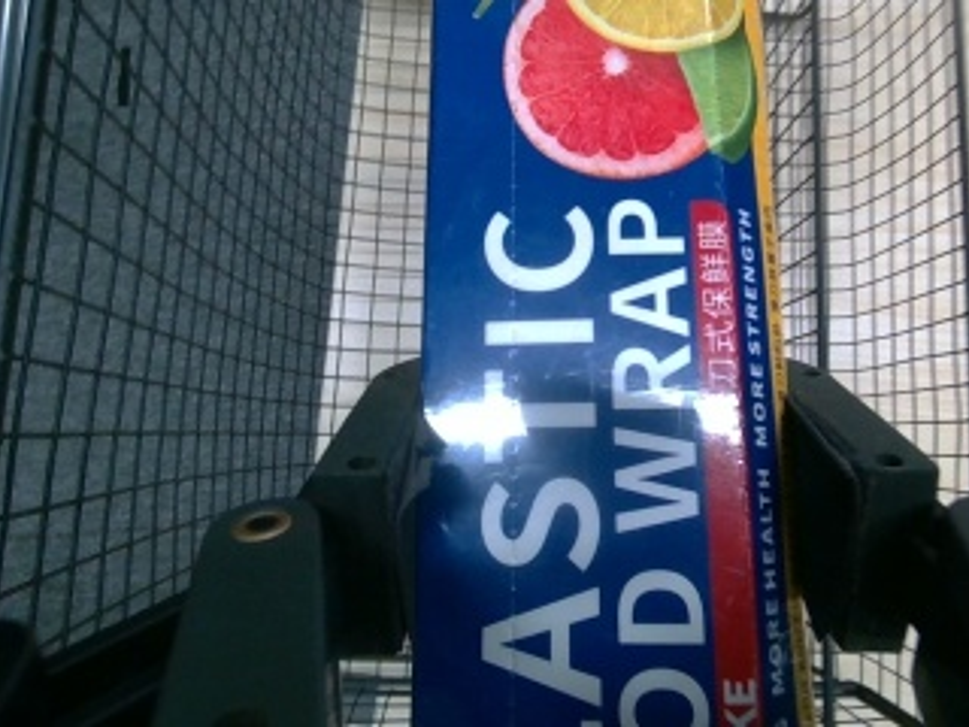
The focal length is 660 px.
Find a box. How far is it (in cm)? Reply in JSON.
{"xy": [607, 607], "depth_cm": 7.7}
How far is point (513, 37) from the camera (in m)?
0.09
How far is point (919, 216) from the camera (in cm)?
36.8
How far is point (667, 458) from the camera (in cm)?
8.0
